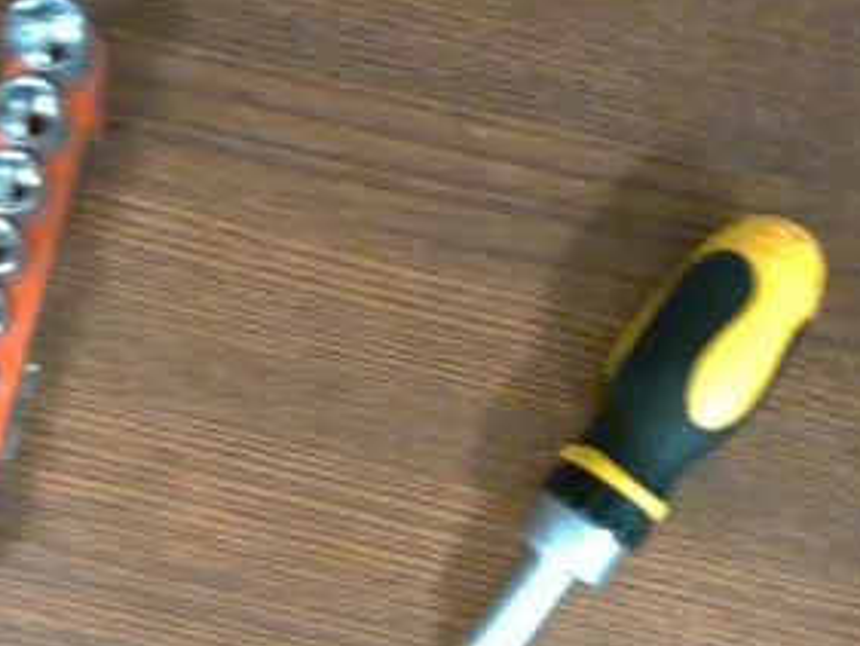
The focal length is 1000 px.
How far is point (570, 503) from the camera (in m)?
0.200
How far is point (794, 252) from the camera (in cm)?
19.8
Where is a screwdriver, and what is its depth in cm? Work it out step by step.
Location: (699, 353)
Endpoints: (469, 644), (800, 231)
Apparent size = sqrt((800 - 469)^2 + (644 - 231)^2) = 529 px
True size ≈ 10.8 cm
Distance = focal length * true size / apparent size = 1000 * 10.8 / 529 = 20.4 cm
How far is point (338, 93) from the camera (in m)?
0.219
